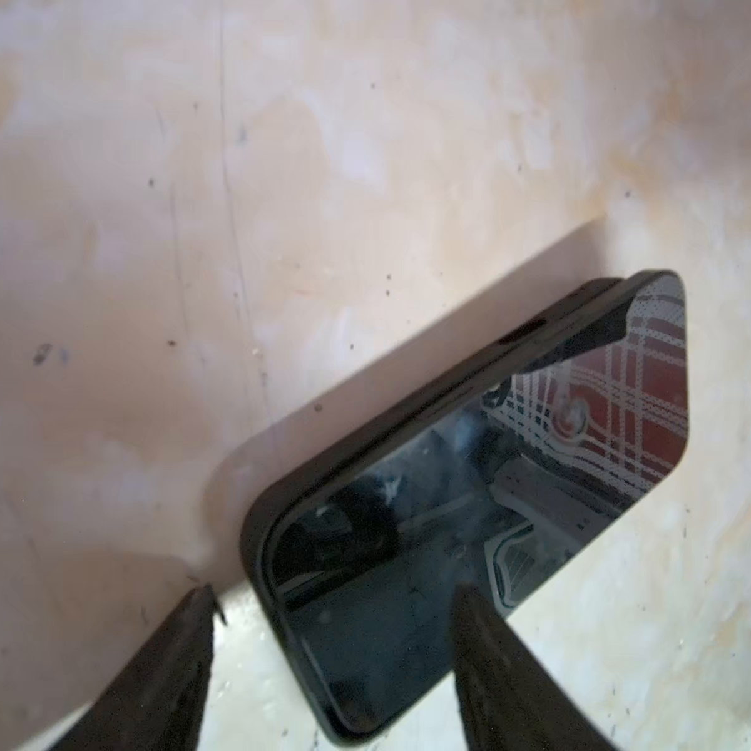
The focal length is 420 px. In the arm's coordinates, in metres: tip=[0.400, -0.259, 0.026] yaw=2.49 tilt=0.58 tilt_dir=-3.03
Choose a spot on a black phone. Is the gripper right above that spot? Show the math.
Black phone: pixel (467, 491)
Where the gripper would land: (315, 599)
Gap right in the image ≈ 0.044 m
Gap up in the image ≈ 0.018 m
Image right, in the arm's axes = (cos(yaw), sin(yaw)) = (cos(2.49), sin(2.49)) = (-0.795, 0.606)
Image up, in the arm's axes = (-sin(yaw), cos(yaw)) = (-0.606, -0.795)
Move = gap right · image right + gap up · image up = 0.044 · (-0.795, 0.606) + 0.018 · (-0.606, -0.795) = (-0.046, 0.012) m
New position = tip + move = (0.400, -0.259) + (-0.046, 0.012) = (0.354, -0.247) m
Distance to move = √((-0.046)² + 0.012²) = 0.048 m
Lined up (within 0.02 m)? 0.048 ≥ 0.02, so no
